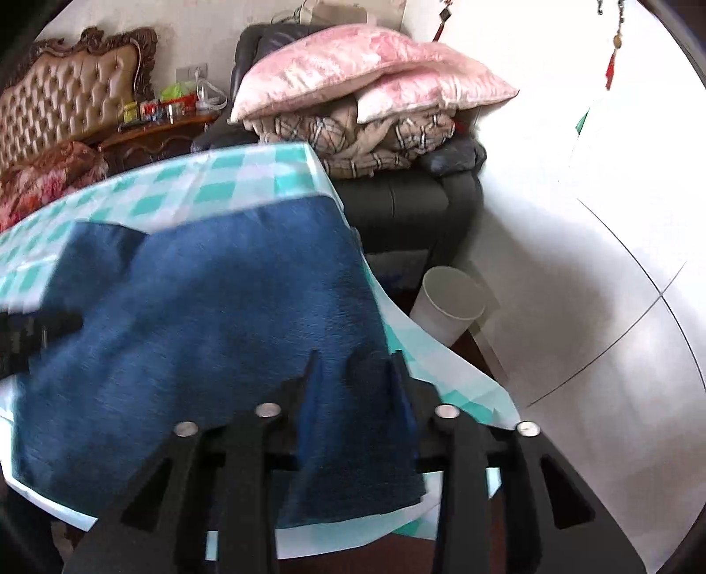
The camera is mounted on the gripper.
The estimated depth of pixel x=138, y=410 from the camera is eleven centimetres.
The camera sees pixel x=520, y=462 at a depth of five centimetres.
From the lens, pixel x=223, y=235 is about nineteen centimetres away.
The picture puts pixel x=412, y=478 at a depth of ten centimetres.
